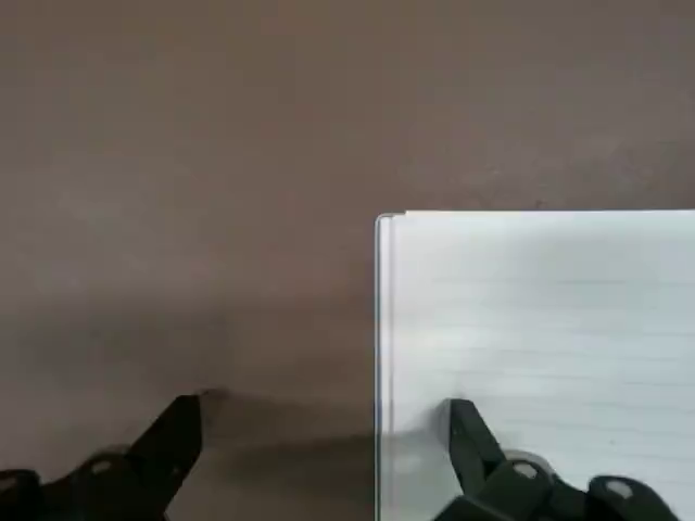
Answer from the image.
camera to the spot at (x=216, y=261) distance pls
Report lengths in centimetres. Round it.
Its depth is about 15 centimetres.
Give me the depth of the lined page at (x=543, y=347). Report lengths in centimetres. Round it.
Close to 15 centimetres.
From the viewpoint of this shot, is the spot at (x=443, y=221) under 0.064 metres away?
no
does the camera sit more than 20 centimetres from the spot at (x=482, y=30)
no
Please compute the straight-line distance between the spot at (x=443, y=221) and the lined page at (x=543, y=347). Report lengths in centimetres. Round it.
Around 6 centimetres, point to point.
